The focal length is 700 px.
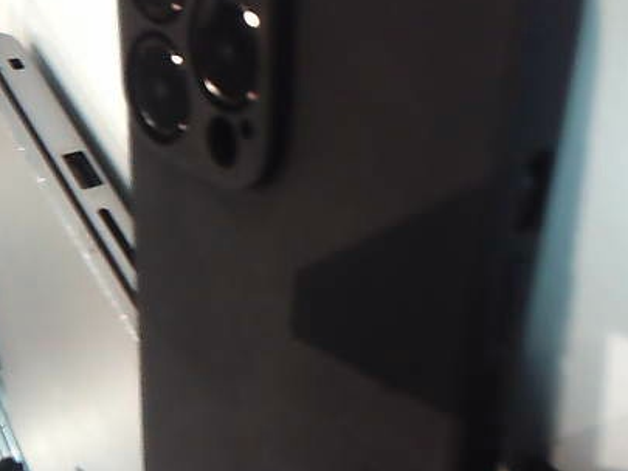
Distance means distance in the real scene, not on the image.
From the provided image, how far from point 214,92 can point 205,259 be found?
0.03 meters

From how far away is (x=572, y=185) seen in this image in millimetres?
81

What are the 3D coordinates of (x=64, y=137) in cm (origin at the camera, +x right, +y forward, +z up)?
(-7.3, 21.0, 2.9)

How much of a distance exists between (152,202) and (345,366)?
2.02 inches

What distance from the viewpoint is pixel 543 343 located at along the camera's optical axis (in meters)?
0.09

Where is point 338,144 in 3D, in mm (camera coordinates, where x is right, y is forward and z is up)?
(3, 92, 12)

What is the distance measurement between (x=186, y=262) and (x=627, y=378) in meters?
0.08

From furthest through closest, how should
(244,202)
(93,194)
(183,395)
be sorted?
(93,194)
(183,395)
(244,202)

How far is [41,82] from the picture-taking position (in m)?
0.22

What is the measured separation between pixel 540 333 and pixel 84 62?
15.0 cm

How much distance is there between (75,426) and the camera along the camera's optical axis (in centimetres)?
27.6

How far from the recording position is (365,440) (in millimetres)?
105

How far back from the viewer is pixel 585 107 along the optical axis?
7.6cm

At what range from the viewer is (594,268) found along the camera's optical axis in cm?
8.2

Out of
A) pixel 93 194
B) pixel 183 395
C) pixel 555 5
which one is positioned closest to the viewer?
pixel 555 5

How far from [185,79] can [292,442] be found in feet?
0.20

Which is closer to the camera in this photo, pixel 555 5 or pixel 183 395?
pixel 555 5

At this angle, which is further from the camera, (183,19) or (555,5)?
(183,19)

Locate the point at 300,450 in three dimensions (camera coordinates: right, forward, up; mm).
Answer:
(-2, 118, -35)

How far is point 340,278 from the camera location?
100mm

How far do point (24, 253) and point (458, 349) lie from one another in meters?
0.20

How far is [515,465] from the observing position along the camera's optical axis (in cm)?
10.6

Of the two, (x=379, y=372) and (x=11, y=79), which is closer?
(x=379, y=372)
